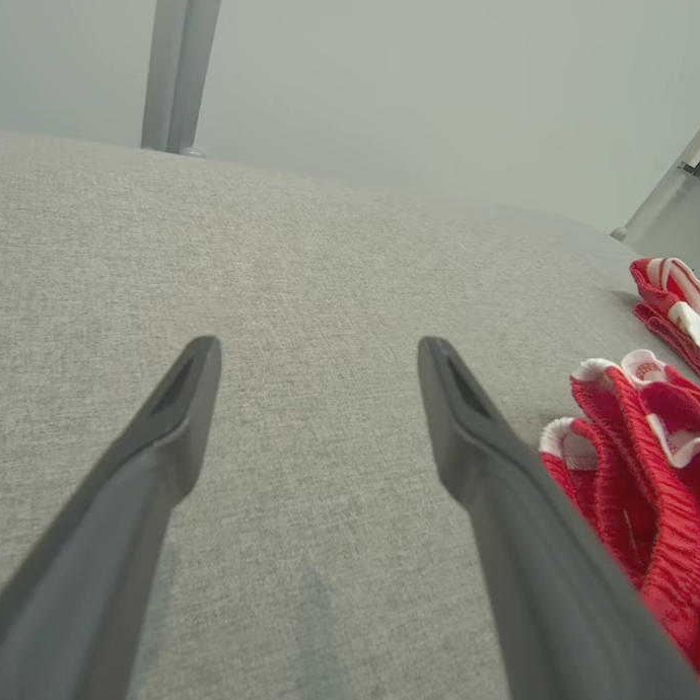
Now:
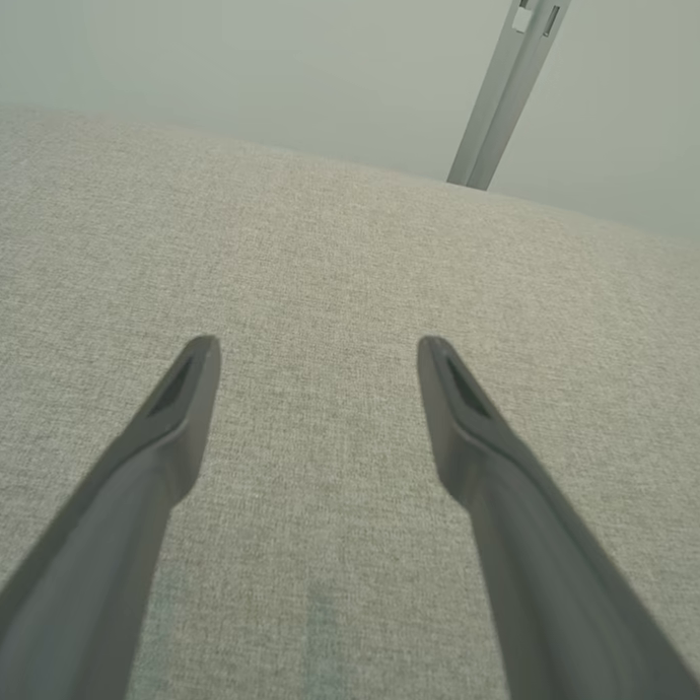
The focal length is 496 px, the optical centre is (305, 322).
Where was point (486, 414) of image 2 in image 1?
on the gripper
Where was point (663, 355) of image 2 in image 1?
[293, 360]
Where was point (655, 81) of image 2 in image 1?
[341, 16]
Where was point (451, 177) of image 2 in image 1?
[148, 131]
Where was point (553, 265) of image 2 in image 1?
[176, 251]
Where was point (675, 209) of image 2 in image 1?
[382, 151]
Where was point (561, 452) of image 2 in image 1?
hidden
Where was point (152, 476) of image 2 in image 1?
on the gripper
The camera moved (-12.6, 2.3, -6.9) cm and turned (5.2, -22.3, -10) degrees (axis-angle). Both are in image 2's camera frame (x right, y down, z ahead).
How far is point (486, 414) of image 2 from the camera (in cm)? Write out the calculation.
In image 1: it moves with the camera, so can't triangulate
Depth ≈ 8.3 cm
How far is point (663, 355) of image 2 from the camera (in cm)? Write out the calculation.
In image 1: (293, 360)
Lens distortion: small
Corrected for the turn = (293, 360) rotated by (-5.2, 22.3, 10) degrees = (483, 425)
Parallax in x = 483 - 663 = -180 px
Pixels from centre = 483 - 305 = 178 px
Depth = (focal length * move right - pixels from centre * move ahead) / parallax = (496 * (-12.6) - 178 * (-6.9)) / (-180) = (-6249.6 - (-1228.2)) / (-180) = -5021.4 / (-180) = 27.9 cm
